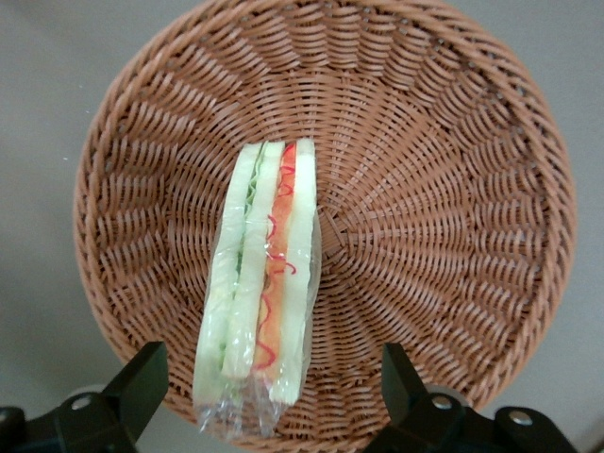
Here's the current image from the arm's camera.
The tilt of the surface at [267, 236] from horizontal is 40°.
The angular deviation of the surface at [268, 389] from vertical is 71°.
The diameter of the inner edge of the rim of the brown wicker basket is 27 cm.
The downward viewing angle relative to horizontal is 78°.
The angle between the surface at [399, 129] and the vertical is 82°.
